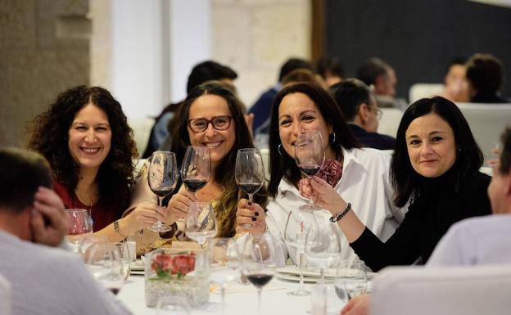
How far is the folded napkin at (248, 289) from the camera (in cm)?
289.8
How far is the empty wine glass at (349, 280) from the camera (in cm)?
250.0
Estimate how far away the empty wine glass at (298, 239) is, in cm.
284.6
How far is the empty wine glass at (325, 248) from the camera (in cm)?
270.7
